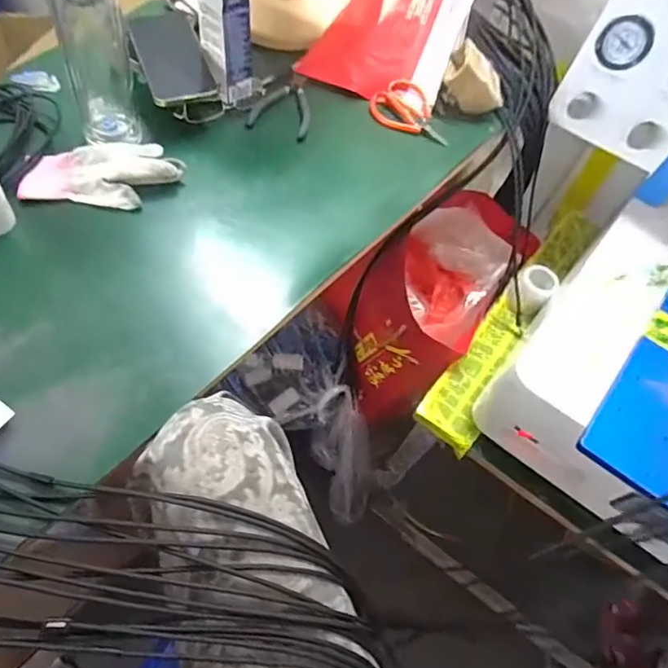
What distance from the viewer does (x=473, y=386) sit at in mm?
718

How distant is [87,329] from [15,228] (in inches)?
5.56

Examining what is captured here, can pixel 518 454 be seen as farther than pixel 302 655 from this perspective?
Yes

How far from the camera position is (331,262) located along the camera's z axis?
545 mm

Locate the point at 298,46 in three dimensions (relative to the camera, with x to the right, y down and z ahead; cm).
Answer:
(-5.6, -39.6, 74.7)

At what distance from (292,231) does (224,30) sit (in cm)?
24.2

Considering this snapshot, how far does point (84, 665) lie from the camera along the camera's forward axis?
3.047 ft

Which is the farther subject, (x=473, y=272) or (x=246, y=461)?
(x=473, y=272)

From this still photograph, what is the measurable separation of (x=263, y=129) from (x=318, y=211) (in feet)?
0.478

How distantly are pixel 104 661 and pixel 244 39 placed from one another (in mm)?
1127

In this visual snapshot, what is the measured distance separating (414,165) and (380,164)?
4.0 cm

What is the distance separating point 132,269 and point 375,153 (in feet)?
1.078

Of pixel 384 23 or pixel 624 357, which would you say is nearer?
pixel 624 357

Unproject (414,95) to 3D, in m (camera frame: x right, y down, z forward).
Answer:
(0.096, -0.303, 0.710)

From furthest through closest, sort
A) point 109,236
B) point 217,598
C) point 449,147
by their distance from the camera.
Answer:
point 449,147, point 109,236, point 217,598

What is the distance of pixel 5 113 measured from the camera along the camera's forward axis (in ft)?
1.867

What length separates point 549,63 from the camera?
752 millimetres

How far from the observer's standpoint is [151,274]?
0.530m

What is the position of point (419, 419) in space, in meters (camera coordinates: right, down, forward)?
(0.106, 0.114, 0.683)

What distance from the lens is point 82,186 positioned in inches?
20.41

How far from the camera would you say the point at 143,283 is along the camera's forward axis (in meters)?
0.525

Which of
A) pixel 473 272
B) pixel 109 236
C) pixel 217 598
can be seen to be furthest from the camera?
pixel 473 272

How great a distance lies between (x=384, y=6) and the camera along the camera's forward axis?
0.708 metres
